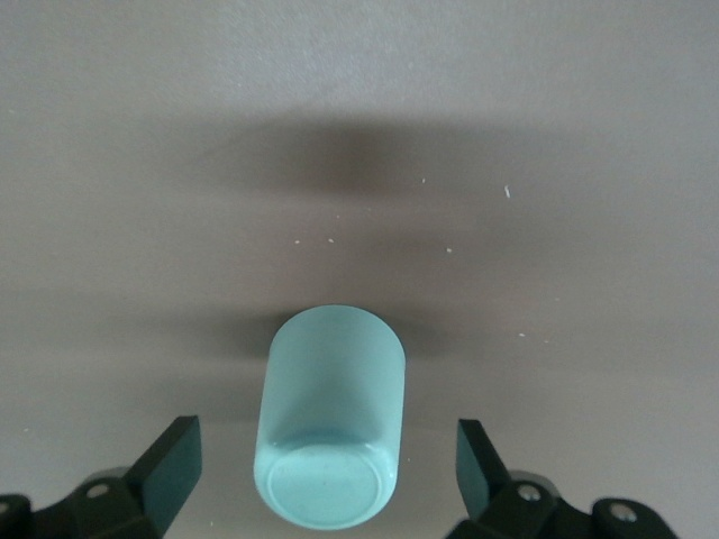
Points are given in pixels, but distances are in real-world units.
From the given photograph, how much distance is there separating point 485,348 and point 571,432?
0.084 meters

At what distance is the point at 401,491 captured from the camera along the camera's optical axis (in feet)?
0.918

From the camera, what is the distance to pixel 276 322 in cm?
23.3

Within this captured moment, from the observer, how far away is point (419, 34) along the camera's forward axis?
0.590 ft

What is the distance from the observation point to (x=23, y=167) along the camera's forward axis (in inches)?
7.92

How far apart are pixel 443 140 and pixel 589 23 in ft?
0.244

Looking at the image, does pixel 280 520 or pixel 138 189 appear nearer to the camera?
pixel 138 189

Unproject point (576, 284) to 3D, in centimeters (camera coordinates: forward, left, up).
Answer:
(22.3, -11.1, -0.7)

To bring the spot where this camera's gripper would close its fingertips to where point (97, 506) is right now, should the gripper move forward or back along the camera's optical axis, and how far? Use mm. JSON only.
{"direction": "back", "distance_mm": 64}

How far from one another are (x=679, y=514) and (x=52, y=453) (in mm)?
407

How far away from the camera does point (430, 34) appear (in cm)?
18.0

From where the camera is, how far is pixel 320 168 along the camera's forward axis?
0.201 metres

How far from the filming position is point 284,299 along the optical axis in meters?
0.227

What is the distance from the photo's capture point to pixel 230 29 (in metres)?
0.179

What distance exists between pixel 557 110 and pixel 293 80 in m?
0.117

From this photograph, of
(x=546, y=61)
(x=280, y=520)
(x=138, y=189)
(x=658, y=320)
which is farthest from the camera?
(x=280, y=520)

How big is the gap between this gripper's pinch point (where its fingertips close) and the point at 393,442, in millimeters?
29

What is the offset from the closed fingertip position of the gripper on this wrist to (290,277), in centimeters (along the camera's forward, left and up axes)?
(5.9, 2.6, 5.6)

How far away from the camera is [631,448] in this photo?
0.872ft

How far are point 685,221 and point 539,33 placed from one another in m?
0.117

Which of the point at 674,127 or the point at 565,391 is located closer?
the point at 674,127

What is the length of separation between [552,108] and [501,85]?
2.5cm

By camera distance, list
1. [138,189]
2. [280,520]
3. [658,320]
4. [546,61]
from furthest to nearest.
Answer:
[280,520], [658,320], [138,189], [546,61]

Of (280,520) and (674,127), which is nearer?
(674,127)

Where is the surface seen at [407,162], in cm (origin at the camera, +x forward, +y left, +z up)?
(20.0, -2.1, 5.0)

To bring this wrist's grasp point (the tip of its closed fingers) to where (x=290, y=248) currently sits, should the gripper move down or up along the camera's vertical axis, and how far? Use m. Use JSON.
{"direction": "up", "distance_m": 0.071}

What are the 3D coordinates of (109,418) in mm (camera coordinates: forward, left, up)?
(257, 151, -88)
